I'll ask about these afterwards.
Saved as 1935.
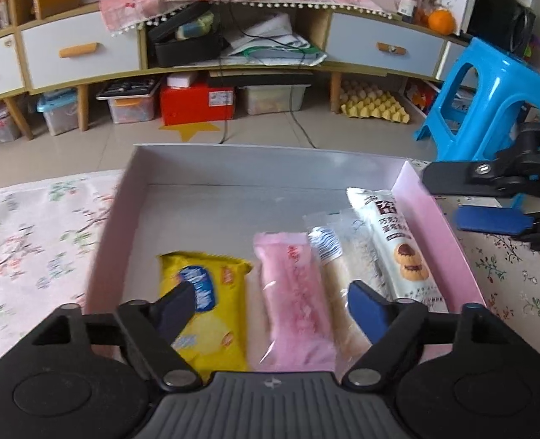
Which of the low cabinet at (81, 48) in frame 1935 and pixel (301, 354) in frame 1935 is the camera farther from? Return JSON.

{"result": "low cabinet at (81, 48) in frame 1935"}

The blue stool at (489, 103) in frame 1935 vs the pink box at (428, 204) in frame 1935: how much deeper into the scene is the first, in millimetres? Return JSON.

{"result_mm": 386}

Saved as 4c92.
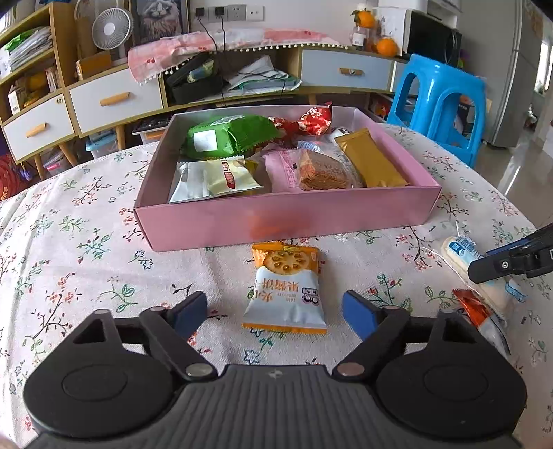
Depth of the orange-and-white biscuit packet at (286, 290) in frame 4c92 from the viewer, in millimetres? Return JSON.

{"result_mm": 154}

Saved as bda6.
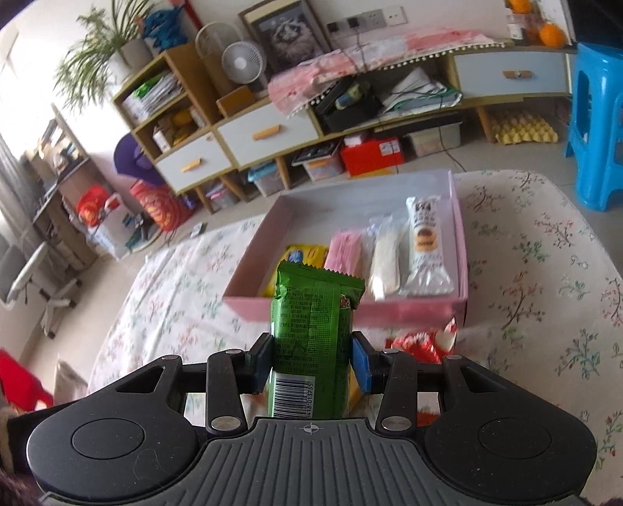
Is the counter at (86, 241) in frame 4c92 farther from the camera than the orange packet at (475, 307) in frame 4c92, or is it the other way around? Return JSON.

{"result": "counter"}

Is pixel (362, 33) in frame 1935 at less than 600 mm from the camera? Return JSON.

{"result": false}

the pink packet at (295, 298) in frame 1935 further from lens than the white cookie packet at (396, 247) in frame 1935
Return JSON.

{"result": false}

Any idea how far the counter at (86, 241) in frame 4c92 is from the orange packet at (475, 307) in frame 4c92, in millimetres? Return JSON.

{"result_mm": 331}

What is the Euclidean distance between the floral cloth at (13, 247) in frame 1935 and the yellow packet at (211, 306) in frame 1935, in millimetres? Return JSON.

{"result_mm": 186}

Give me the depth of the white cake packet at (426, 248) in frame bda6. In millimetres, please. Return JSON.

{"result_mm": 268}

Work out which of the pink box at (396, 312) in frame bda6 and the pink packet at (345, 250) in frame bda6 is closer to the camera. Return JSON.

{"result": "pink box"}

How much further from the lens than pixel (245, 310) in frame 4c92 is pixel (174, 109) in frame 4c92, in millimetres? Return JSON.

{"result_mm": 685}

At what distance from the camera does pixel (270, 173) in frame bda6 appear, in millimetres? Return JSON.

{"result_mm": 1178}

